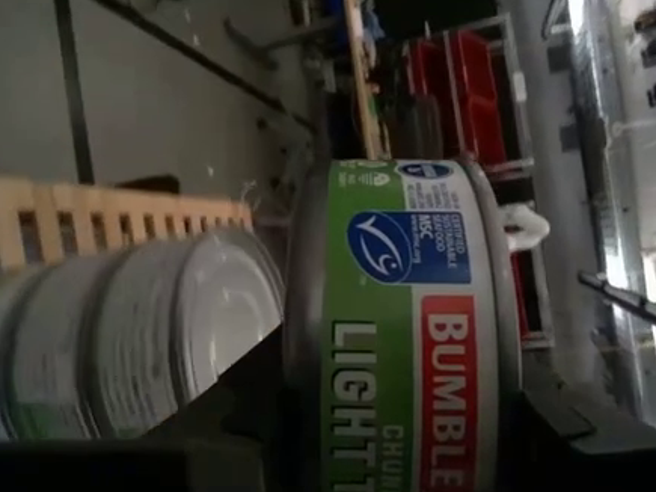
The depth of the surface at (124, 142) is one hundred ninety-six centimetres.
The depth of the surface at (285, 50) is three hundred eighty-three centimetres.
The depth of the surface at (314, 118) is three hundred ninety-seven centimetres.
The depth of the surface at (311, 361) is seven centimetres.
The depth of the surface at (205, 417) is six centimetres.
